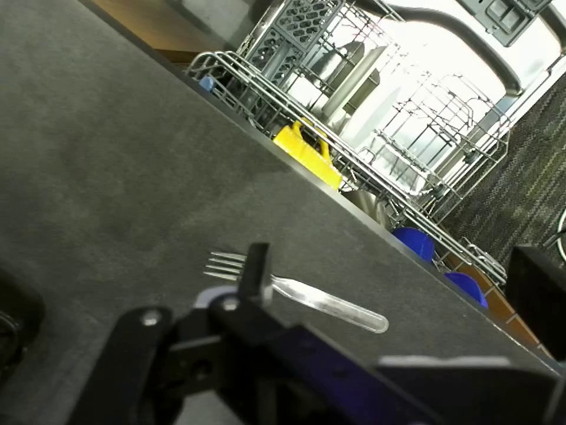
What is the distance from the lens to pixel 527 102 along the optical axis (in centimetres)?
88.4

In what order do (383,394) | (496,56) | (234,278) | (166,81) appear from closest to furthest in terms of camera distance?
(383,394), (166,81), (234,278), (496,56)

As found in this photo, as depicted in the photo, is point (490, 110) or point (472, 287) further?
point (490, 110)

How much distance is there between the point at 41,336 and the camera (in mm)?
406

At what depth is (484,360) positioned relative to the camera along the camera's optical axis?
0.38 m

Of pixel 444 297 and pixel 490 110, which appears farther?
pixel 490 110

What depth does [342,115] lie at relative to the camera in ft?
3.07

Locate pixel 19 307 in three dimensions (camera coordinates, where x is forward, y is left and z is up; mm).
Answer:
(369, 214, -78)

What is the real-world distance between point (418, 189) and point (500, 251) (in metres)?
0.45

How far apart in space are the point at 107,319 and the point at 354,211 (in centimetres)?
23.8

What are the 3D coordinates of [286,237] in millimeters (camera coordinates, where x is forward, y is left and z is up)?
(359, -4, -21)

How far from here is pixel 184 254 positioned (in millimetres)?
370

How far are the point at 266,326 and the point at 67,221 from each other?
31.7 cm

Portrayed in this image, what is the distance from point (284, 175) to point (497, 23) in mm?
725

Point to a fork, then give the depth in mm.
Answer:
(329, 301), 371 mm

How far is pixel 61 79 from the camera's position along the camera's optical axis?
0.33 m

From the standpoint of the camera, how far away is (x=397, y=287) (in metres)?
0.36

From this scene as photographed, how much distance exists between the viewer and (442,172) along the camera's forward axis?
957 mm
